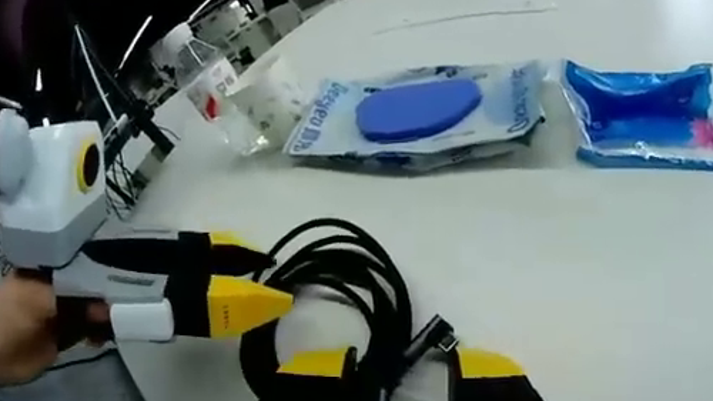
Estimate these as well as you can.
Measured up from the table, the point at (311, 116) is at 2.0 cm.
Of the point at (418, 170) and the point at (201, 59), the point at (418, 170) is lower.
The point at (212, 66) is 11.1 cm above the table.
